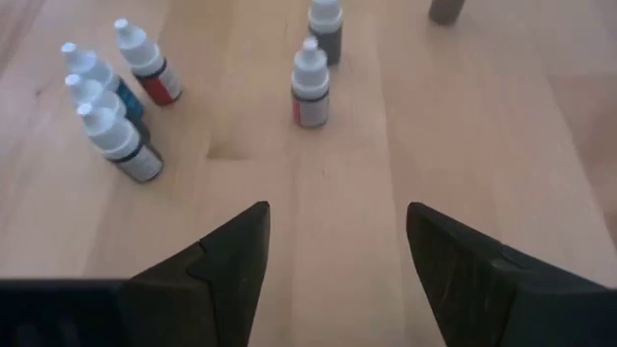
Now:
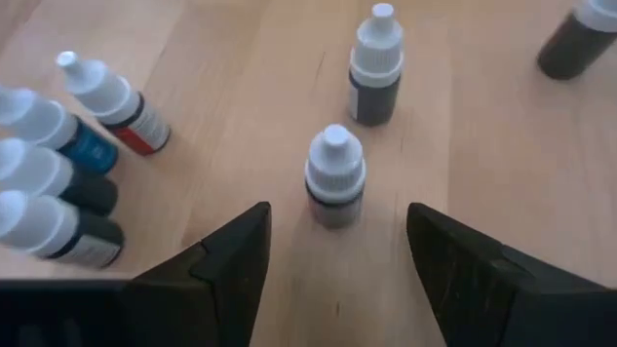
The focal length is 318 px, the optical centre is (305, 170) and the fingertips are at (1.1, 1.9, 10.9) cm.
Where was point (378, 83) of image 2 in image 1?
[329, 29]
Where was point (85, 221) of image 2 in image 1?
[141, 141]
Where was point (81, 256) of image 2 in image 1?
[137, 166]
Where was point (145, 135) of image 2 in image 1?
[167, 87]
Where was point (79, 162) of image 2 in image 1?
[127, 105]
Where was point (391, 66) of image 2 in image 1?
[335, 16]
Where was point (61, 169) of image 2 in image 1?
[120, 106]
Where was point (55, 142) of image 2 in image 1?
[112, 87]
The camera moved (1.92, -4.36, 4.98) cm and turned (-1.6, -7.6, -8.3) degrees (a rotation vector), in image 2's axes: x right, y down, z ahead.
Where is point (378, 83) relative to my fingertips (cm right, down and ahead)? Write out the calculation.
Match in image 1: (329, 29)
Lens distortion: small
Corrected for the turn = (329, 29) rotated by (1.6, 7.6, 8.3) degrees = (394, 23)
Shift in y = 23 - 83 = -60 px
Pixels from centre = 23 - 170 = -147 px
Depth = (focal length · move down - pixels from centre · move ahead) / shift = (318 · (-4.36) - (-147) · 4.98) / (-60) = (-1386.48 - (-732.06)) / (-60) = -654.42 / (-60) = 10.9 cm
Right of the camera = (x - centre x) · depth / focal length = (378 - 305) · 10.9 / 318 = 2.5 cm
Down from the camera = (y - centre y) · depth / focal length = (83 - 170) · 10.9 / 318 = -3.0 cm
Offset = (right, down, depth) - fingertips = (2.5, -3.0, 10.9) - (1.1, 1.9, 10.9) = (1.4, -4.9, 0.0) cm
Would the fingertips close on that exact spot? no
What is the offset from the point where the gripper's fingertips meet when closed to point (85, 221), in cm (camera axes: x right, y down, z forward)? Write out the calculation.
Match in image 1: (141, 141)
Lens distortion: small
Corrected for the turn = (141, 141) rotated by (1.6, 7.6, 8.3) degrees = (197, 115)
Shift in x = 197 - 85 = 112 px
Pixels from centre = 197 - 305 = -108 px
Depth = (focal length · move right - pixels from centre · move ahead) / shift = (318 · 1.92 - (-108) · 4.98) / 112 = (610.56 - (-537.84)) / 112 = 1148.4 / 112 = 10.3 cm
Right of the camera = (x - centre x) · depth / focal length = (85 - 305) · 10.3 / 318 = -7.1 cm
Down from the camera = (y - centre y) · depth / focal length = (221 - 170) · 10.3 / 318 = 1.7 cm
Offset = (right, down, depth) - fingertips = (-7.1, 1.7, 10.3) - (1.1, 1.9, 10.9) = (-8.2, -0.2, -0.6) cm
Would the fingertips close on that exact spot? no
